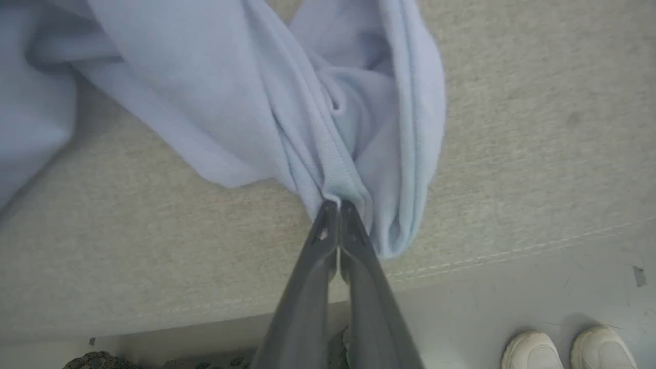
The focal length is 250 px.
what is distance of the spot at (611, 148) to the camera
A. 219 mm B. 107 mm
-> B
